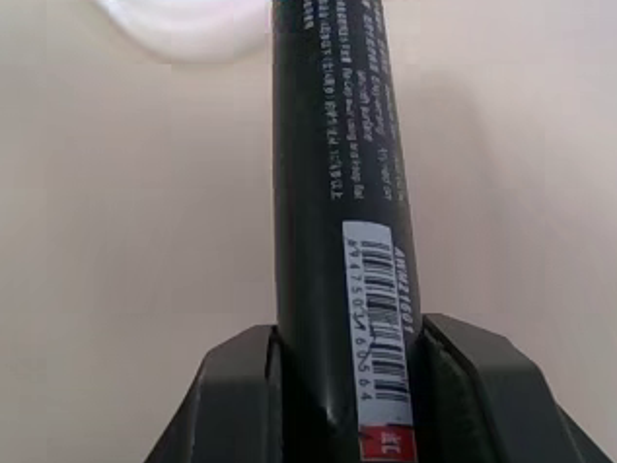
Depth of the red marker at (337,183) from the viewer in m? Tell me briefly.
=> The depth is 0.096 m.
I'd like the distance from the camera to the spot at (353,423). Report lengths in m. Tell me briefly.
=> Estimated at 0.078 m.
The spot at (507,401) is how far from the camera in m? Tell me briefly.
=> The spot at (507,401) sits about 0.069 m away.
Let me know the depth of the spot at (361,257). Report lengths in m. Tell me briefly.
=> Approximately 0.090 m.
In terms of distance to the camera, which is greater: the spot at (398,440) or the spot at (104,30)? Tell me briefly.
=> The spot at (104,30) is the more distant one.
